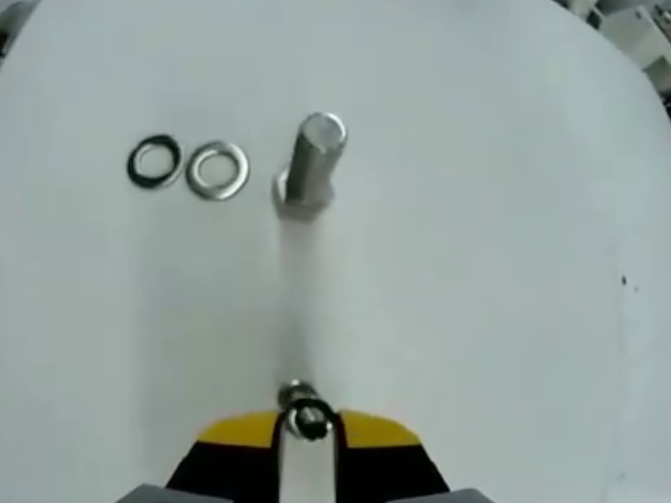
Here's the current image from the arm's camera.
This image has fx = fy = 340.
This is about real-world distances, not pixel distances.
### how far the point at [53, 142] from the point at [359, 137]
20.2 centimetres

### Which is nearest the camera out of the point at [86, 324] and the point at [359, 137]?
the point at [86, 324]

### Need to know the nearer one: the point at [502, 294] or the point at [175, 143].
the point at [175, 143]

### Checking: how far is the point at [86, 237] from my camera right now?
14.9 centimetres

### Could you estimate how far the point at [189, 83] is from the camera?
18.3 centimetres

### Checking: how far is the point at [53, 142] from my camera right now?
15.4 centimetres

